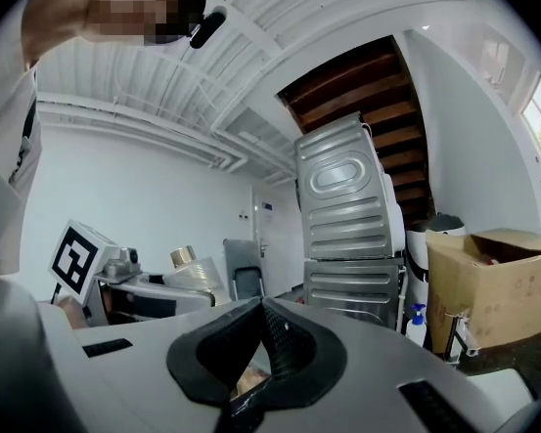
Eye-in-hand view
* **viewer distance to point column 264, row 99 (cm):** 125.5
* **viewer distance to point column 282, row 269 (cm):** 278.9
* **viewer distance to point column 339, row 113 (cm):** 129.8
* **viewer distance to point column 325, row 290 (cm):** 72.2
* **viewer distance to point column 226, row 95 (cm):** 134.7
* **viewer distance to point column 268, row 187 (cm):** 300.3
